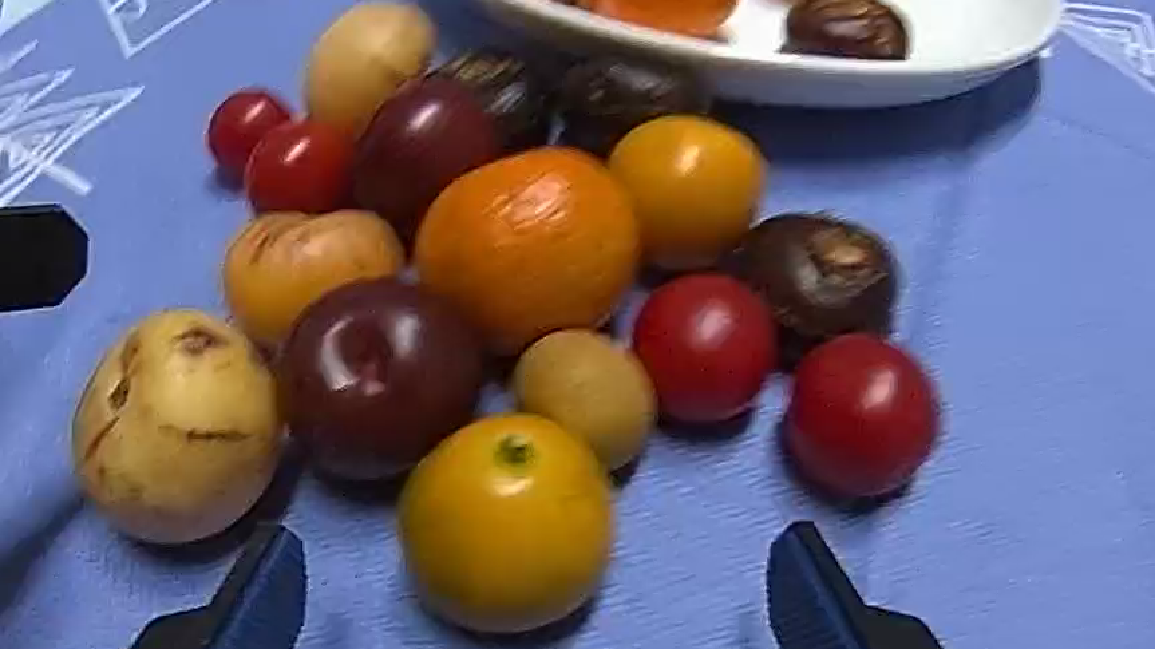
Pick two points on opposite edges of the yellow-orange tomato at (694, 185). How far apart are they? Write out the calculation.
True size ≈ 3.5 cm
Endpoints: (667, 117), (722, 255)
Apparent size = √((722 − 667)² + (255 − 117)²) = 149 px
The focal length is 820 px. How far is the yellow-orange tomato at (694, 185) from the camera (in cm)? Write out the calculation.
Distance from the camera = focal length × true size ÷ apparent size = 820 × 3.5 ÷ 149 = 19.3 cm
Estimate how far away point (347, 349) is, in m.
0.146
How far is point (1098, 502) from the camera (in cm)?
15.1
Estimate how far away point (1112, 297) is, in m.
0.190
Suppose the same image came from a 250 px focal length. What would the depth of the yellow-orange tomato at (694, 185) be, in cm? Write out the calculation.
Distance from the camera = focal length × true size ÷ apparent size = 250 × 3.5 ÷ 149 = 5.9 cm
